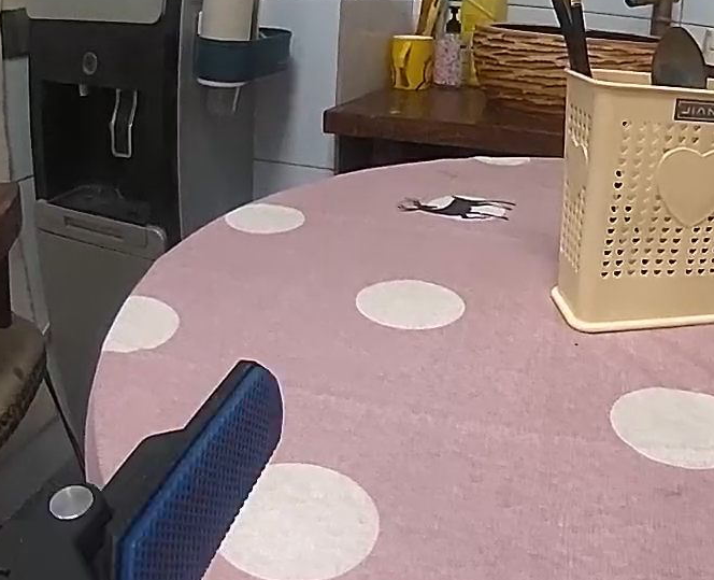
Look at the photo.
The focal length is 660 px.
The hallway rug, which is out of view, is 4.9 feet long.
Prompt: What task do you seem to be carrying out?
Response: I seem to be working at the table, perhaps about to handle a utensil, but the exact task isn't clear.

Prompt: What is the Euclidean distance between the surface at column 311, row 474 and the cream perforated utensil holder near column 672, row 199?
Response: 251 millimetres

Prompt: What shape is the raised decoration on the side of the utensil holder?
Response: A heart

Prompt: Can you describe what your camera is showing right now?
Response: A gripper finger with a blue textured pad is over a pink cloth with white dots, with a cream utensil holder on it and a dispenser and wooden counter behind.

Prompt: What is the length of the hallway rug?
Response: The hallway rug is 4.9 feet long.

